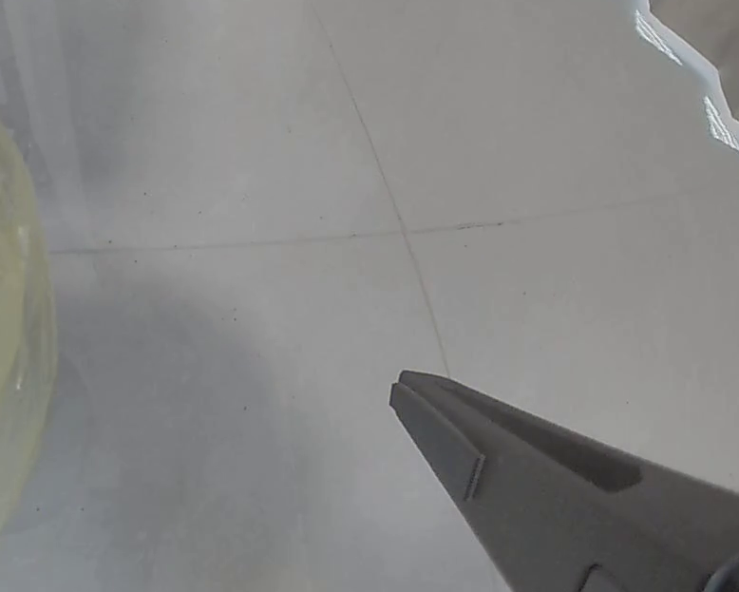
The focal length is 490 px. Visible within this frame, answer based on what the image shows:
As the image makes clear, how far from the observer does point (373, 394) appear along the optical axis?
1.285 feet

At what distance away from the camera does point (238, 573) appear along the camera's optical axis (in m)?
0.312

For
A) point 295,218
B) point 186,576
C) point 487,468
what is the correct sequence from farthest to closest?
point 295,218 > point 186,576 > point 487,468

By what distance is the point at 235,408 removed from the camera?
0.346m

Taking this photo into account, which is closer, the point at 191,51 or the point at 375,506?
the point at 375,506

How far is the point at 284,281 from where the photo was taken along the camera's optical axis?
1.291 ft

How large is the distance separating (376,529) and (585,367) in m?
0.242

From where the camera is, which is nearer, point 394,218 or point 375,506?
point 375,506

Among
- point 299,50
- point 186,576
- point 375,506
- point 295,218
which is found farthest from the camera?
point 299,50

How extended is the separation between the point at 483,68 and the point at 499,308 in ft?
1.042

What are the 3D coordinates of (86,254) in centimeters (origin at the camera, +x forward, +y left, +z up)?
(33.1, 20.7, 2.3)

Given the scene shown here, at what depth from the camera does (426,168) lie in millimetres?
498

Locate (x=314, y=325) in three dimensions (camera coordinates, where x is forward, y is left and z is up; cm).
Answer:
(39.1, 4.0, -2.3)

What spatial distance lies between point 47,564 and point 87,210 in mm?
259

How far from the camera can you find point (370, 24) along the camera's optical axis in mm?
562

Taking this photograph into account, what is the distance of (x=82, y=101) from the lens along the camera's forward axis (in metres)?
0.369

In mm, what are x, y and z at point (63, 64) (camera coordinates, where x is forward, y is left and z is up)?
(373, 285, 216)

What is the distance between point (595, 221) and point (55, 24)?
0.629m

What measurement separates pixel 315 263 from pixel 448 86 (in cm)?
29.7

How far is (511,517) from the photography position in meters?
0.085

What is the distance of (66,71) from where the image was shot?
37.2 centimetres

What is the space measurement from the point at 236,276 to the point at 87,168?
0.509 ft

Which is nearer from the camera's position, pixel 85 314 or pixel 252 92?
pixel 85 314
